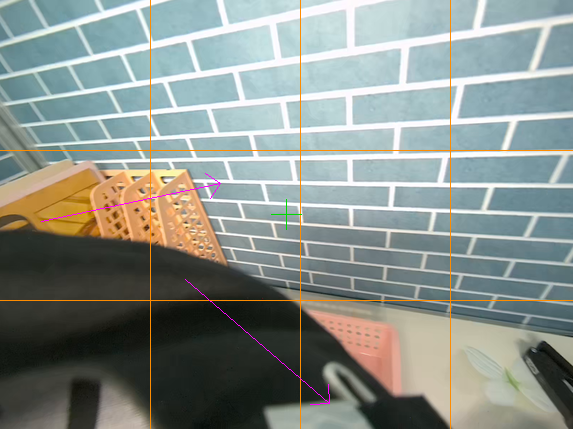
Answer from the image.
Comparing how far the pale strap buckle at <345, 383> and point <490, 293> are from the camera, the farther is point <490, 293>.
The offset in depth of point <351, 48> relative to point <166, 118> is -14.0 cm.
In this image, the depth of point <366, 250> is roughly 45.0 cm.
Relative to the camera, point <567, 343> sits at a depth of 37.3 cm.
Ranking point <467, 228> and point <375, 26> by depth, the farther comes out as point <467, 228>.
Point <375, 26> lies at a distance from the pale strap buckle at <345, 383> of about 32.6 cm.
